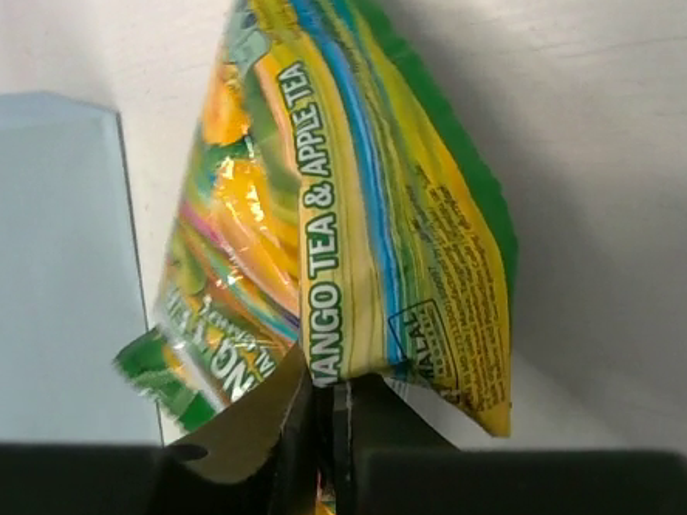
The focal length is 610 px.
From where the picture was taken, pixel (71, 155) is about 275 millimetres away.
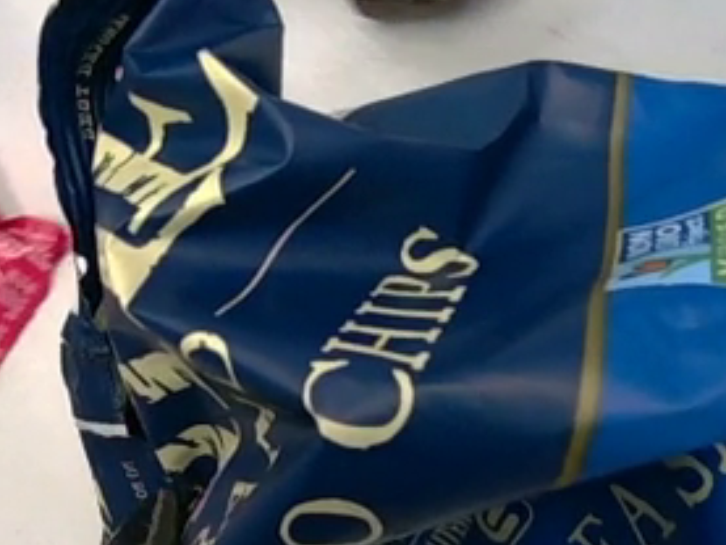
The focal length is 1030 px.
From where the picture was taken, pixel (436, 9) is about 329 millimetres away.
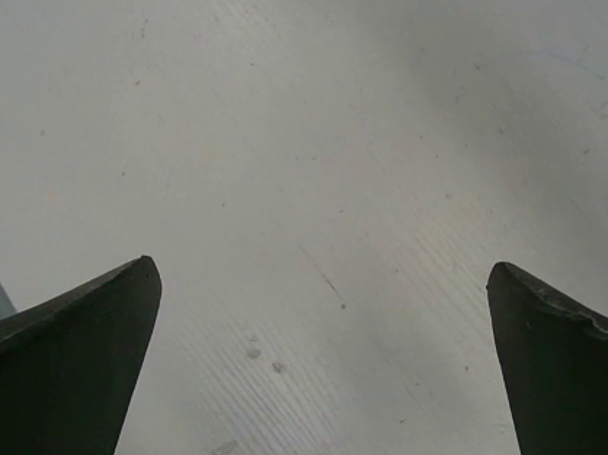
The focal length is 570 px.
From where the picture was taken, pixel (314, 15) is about 341 millimetres away.
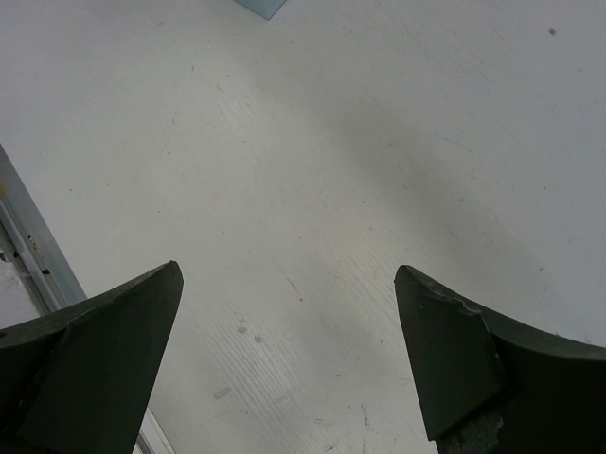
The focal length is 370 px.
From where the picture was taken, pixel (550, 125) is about 315 millimetres away.
